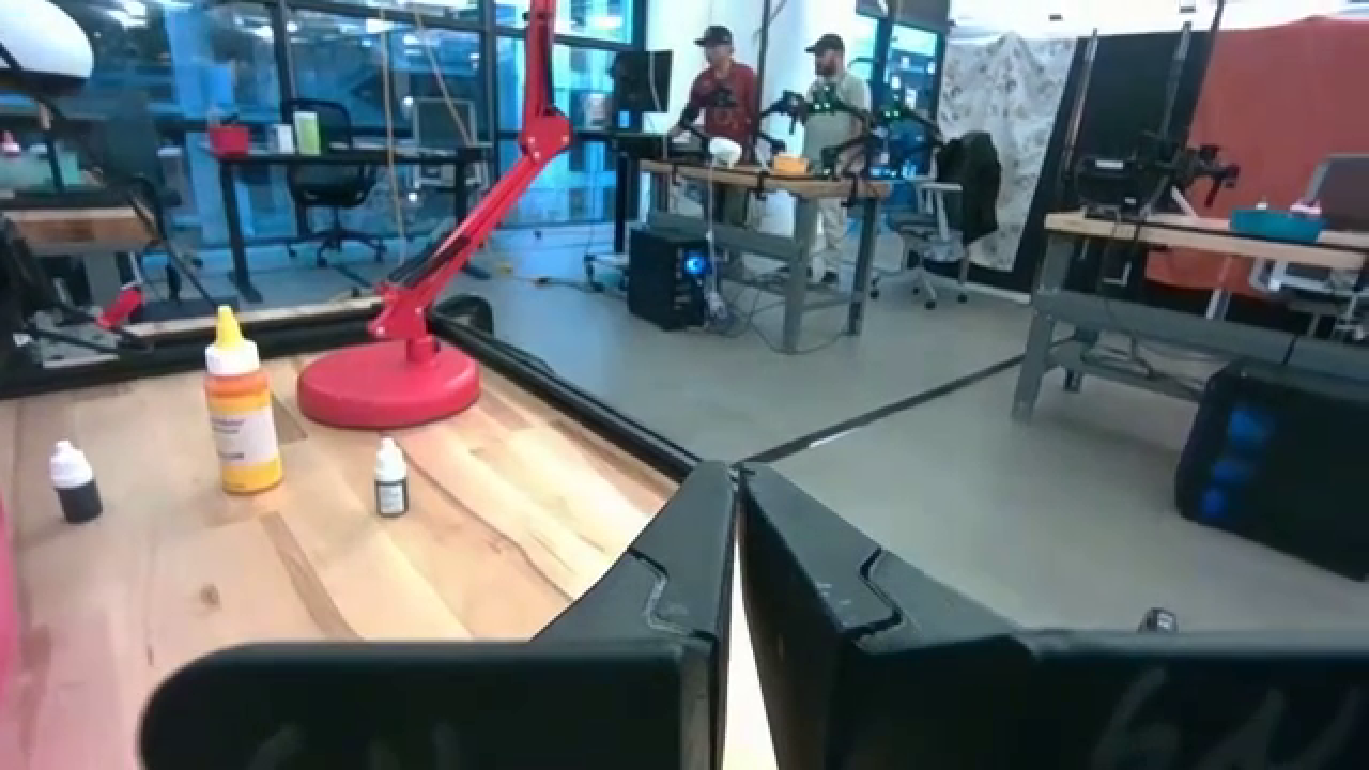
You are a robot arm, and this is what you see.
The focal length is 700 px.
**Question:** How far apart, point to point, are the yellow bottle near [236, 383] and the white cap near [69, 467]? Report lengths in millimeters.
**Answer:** 97 mm.

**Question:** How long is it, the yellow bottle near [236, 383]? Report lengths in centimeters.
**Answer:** 11.9 cm.

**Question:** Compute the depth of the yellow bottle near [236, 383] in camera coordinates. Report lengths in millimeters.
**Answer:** 427 mm.

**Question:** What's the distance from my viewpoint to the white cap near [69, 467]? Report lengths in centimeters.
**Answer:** 39.9 cm.

